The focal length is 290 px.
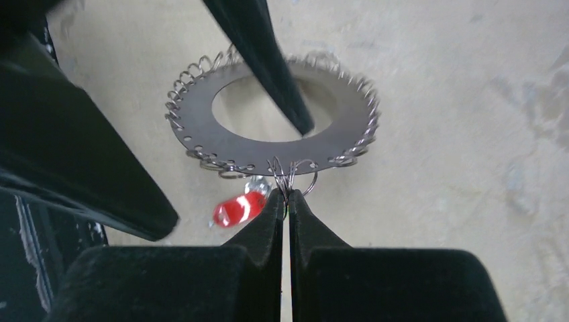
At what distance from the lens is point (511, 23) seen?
24.5cm

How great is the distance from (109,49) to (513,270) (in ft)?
1.32

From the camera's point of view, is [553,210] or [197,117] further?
[553,210]

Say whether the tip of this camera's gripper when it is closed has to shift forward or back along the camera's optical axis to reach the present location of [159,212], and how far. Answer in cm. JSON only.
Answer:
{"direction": "back", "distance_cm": 6.0}

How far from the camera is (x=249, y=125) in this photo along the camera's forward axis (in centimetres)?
25.5

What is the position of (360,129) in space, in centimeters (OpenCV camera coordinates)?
(4.1, -2.1, 16.8)

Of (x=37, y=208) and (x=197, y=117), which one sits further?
(x=37, y=208)

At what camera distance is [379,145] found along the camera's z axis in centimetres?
24.9

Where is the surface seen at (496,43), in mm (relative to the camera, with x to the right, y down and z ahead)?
(176, -104, 245)

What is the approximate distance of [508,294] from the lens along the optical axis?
241 mm

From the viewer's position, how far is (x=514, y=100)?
24.3cm

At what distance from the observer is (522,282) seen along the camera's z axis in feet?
0.79

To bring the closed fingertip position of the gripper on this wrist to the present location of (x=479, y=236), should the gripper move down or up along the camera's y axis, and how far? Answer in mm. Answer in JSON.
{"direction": "down", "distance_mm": 44}

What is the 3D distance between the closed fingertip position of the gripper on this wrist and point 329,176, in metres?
0.11

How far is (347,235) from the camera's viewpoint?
25.0 cm

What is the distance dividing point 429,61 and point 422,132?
0.202ft

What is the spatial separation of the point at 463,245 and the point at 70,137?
0.28m

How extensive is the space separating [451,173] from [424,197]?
0.03 metres

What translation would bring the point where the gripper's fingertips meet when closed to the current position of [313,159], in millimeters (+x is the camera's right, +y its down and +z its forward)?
(14, -18, 8)

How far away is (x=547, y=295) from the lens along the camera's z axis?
23.9cm

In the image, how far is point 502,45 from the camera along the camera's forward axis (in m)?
0.24

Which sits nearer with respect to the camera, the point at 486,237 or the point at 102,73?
the point at 486,237

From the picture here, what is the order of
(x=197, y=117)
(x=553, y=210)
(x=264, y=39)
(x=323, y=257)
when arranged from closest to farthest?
(x=323, y=257)
(x=264, y=39)
(x=197, y=117)
(x=553, y=210)

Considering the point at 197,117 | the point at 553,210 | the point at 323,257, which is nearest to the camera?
the point at 323,257

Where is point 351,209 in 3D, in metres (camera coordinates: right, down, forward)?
(0.053, 0.038, 0.250)

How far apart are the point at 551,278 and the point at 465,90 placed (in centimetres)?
17.2
